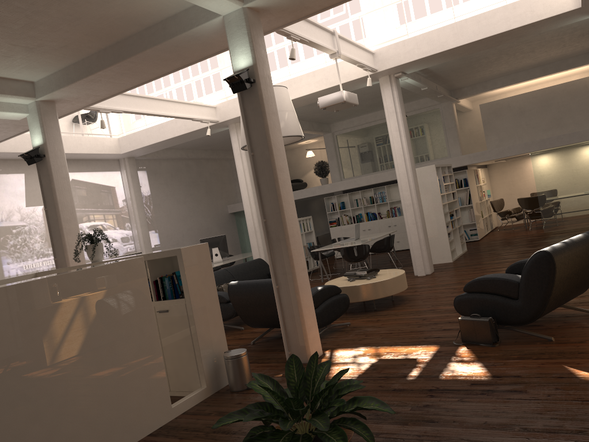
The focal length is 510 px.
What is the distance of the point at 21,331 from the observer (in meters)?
4.54

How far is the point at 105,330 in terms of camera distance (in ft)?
17.4

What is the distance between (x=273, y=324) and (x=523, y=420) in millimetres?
4694

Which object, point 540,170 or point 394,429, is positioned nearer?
point 394,429

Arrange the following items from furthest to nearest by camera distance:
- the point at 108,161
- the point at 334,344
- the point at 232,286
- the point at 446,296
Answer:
the point at 108,161 > the point at 446,296 > the point at 232,286 > the point at 334,344

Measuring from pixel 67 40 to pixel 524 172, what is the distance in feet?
59.6

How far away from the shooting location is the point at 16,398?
4415 mm

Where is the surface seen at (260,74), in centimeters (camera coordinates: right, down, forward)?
(-47, -203, 707)

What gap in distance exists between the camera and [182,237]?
64.0 feet

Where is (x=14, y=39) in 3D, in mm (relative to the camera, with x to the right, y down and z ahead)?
(-4098, -2649, 7470)

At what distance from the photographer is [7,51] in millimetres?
7821

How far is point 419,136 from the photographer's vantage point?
61.9ft

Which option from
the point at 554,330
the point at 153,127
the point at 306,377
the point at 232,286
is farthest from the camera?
the point at 153,127

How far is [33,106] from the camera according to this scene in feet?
31.0

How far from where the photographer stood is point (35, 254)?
47.0 feet

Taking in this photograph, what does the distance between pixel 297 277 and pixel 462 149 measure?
1303 centimetres

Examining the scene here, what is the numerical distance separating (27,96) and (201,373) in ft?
20.4

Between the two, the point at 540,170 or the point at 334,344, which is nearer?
the point at 334,344

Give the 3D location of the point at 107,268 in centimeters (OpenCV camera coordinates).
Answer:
(-199, 51, 543)

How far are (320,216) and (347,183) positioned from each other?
20.7 ft

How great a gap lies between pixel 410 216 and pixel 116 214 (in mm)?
9823

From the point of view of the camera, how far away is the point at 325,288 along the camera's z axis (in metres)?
8.39

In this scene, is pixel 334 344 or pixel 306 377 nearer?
pixel 306 377
